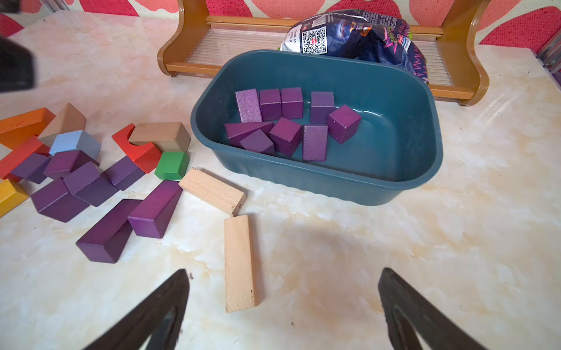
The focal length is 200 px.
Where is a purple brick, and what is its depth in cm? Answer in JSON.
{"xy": [102, 242], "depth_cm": 18.4}
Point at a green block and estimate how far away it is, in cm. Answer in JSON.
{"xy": [174, 161], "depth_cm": 24.2}
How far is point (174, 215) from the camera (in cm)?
22.1
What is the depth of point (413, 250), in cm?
19.2
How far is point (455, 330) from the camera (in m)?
0.06
